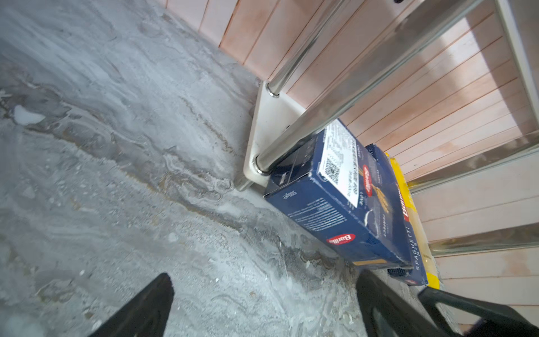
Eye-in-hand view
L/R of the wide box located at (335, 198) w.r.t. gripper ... right
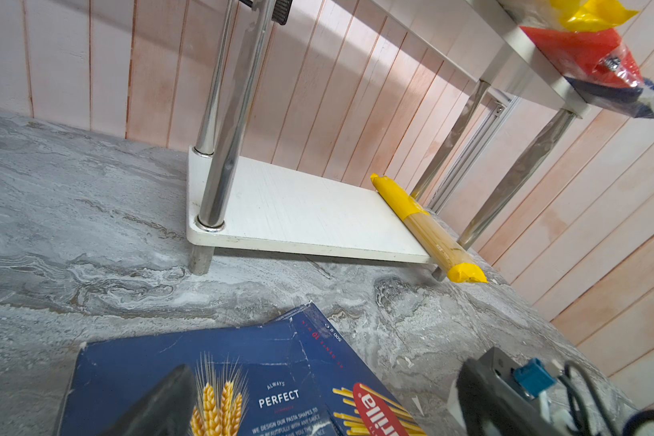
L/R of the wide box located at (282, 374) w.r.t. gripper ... left
